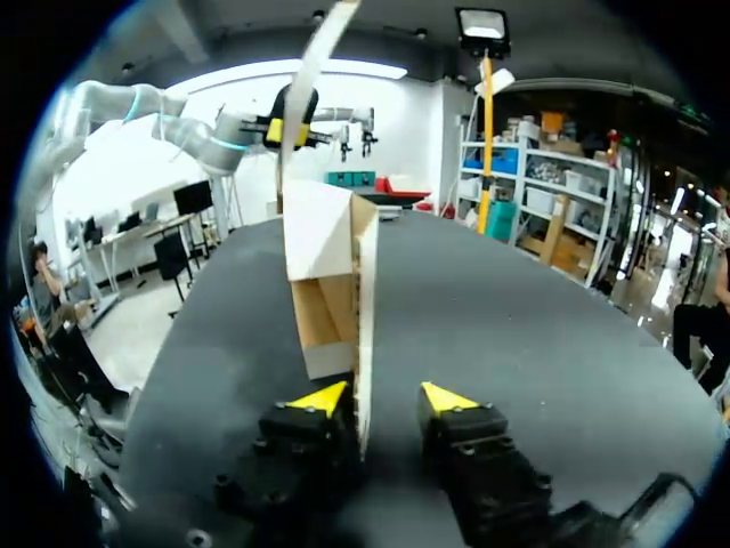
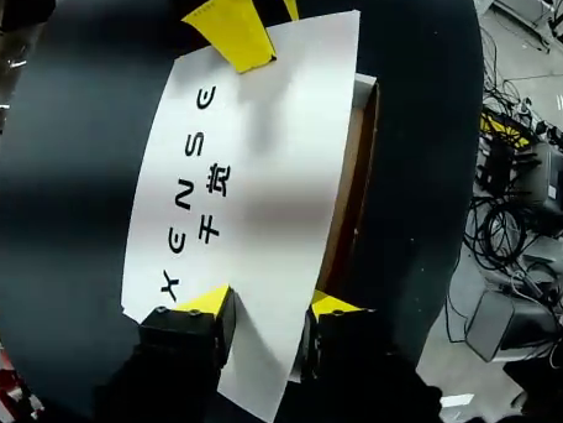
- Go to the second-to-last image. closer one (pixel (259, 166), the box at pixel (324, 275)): The box at pixel (324, 275).
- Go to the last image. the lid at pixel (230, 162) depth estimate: 0.103 m.
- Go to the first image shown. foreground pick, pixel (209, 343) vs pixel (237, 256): Pixel (209, 343).
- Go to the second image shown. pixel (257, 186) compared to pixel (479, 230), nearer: Pixel (257, 186).
